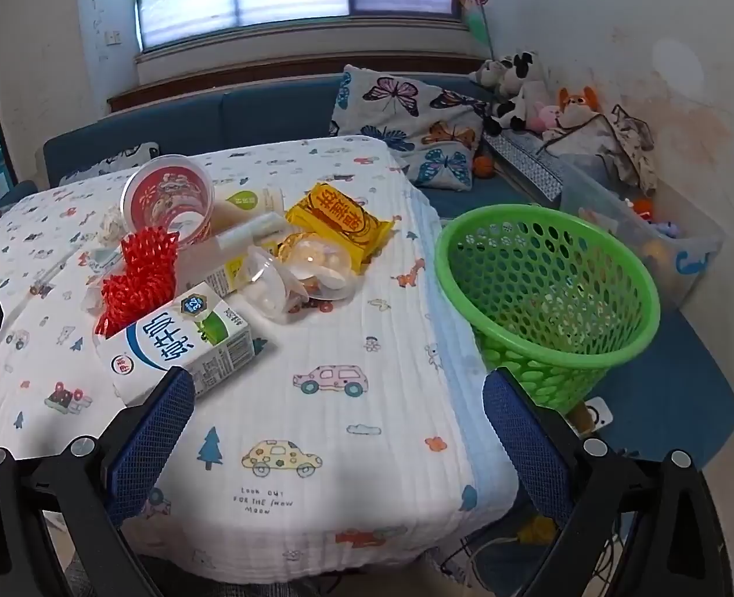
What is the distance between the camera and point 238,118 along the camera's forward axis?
1.252 m

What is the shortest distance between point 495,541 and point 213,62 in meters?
2.361

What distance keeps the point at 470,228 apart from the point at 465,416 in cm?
26.1

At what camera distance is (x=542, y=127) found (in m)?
1.050

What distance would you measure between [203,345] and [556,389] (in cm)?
30.6

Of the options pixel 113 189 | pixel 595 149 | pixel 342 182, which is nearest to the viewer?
pixel 342 182

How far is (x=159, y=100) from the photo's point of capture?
1368 millimetres

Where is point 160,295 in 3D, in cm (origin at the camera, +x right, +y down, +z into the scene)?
(-16.0, 0.0, 24.6)

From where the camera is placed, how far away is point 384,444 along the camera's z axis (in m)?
0.217

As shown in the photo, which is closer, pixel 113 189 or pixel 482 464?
pixel 482 464

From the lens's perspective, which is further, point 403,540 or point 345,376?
point 345,376

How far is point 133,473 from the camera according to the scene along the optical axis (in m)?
0.065

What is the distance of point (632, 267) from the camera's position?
347 mm

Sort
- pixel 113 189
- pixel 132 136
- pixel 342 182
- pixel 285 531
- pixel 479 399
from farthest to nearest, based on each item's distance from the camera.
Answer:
pixel 132 136 → pixel 113 189 → pixel 342 182 → pixel 479 399 → pixel 285 531

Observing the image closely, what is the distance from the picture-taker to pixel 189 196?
0.309m

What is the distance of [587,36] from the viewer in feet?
2.609

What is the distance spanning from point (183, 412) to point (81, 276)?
1.307ft

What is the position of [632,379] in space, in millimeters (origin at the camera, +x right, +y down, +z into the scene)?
(530, 173, 556)

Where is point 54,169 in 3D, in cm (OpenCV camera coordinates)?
(-156.5, -61.6, 119.3)

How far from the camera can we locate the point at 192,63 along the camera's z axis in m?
1.595

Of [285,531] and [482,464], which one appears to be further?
[482,464]

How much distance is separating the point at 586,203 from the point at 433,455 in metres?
0.793

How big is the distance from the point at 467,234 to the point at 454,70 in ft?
4.904
